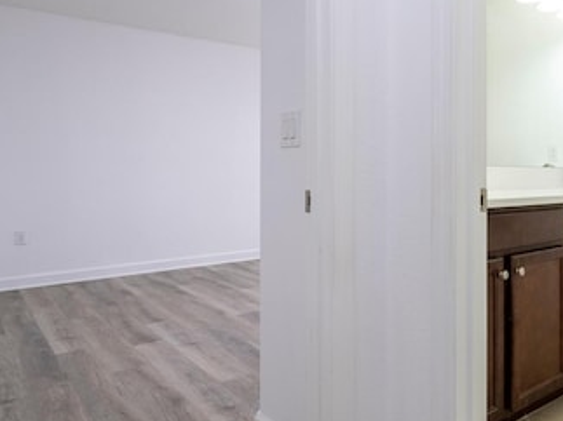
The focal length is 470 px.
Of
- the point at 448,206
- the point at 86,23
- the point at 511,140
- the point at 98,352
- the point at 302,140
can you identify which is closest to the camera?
the point at 448,206

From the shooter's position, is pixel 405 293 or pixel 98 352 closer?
pixel 405 293

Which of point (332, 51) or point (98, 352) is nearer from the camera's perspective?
point (332, 51)

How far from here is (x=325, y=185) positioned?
1.06 meters

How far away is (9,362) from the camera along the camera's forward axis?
2.72 metres

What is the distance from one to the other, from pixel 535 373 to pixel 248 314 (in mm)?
2097

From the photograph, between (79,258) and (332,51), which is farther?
(79,258)

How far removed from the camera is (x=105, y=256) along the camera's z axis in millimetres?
4787

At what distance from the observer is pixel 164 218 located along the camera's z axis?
197 inches

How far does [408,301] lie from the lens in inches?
41.5

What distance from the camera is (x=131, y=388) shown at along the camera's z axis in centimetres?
228

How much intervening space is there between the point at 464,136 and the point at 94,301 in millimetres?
3541

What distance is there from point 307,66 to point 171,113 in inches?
161

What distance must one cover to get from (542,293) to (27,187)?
423cm

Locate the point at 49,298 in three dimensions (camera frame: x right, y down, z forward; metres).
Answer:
(-1.69, 0.64, 4.09)

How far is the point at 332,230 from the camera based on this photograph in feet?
3.48

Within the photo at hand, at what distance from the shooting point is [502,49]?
2.21 m

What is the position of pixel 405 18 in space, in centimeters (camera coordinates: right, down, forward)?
(29, -44, 101)

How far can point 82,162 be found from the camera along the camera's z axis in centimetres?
465

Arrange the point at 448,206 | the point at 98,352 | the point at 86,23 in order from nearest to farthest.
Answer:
the point at 448,206, the point at 98,352, the point at 86,23

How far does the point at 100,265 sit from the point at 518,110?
12.8ft

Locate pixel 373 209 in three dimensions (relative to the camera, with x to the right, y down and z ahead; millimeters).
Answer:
(226, -4, 1094)

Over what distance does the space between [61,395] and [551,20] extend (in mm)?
3075
